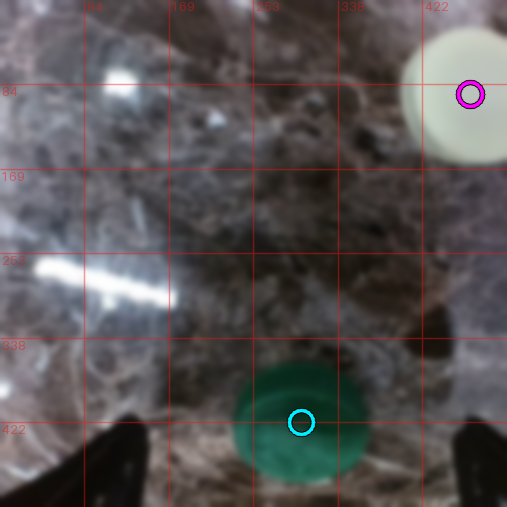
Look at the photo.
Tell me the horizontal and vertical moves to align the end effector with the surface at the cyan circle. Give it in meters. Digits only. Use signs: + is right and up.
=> [+0.000, +0.008]
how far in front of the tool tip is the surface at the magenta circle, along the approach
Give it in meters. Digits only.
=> 0.016
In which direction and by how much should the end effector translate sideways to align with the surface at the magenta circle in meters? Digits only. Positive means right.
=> +0.037
